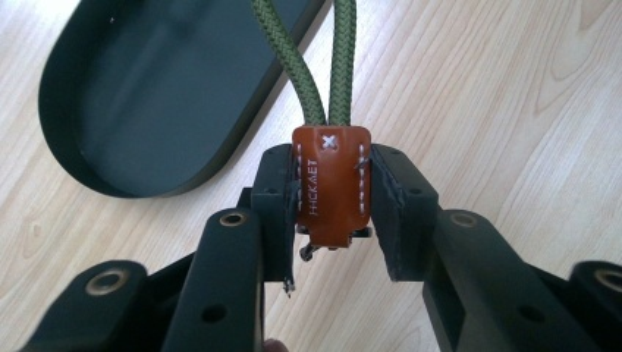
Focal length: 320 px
<question>Okay, the brown leather tag seen at (332, 192) versus the black oval tray seen at (157, 94): which one's closer to the camera?</question>
<answer>brown leather tag</answer>
<question>Range to the spot at (216, 119), in cm? Just the number.</question>
<answer>25.5</answer>
<question>The spot at (74, 163) is how far from the camera, in cm? Just the number.</question>
<answer>24.5</answer>
<question>Compute the depth of the spot at (128, 88) in camera coordinates. Give it in cm. Just the number.</question>
<answer>26.4</answer>
<question>At what distance from the camera does the spot at (525, 178) appear, in cm? Just the number.</question>
<answer>22.9</answer>
<question>Please tell me whether the spot at (600, 15) or the spot at (434, 266) is farther from the camera.</question>
<answer>spot at (600, 15)</answer>
<question>Guess how far the spot at (338, 222) is from the lens. Give it in cm. Just the number.</question>
<answer>9.7</answer>
